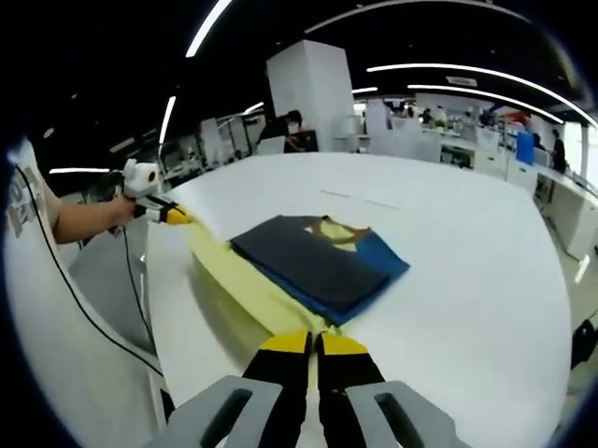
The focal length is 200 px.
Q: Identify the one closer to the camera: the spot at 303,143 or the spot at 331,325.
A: the spot at 331,325
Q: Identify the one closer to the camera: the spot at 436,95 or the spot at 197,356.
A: the spot at 197,356
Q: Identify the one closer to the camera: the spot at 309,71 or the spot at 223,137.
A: the spot at 309,71
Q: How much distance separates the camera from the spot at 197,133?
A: 4.33 m
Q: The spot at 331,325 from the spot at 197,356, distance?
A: 0.18 m
